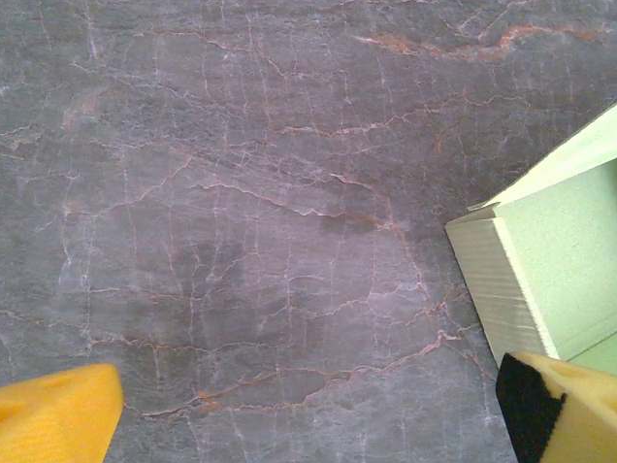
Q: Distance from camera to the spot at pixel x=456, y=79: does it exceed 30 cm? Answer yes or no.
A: no
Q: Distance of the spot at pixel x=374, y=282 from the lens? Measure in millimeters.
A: 199 mm
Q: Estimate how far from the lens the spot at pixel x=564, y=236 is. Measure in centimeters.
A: 23.1 cm
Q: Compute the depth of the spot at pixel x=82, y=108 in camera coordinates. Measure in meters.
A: 0.171 m
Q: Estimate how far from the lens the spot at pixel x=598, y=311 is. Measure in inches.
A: 9.1 in
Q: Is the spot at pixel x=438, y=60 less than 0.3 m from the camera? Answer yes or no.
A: yes
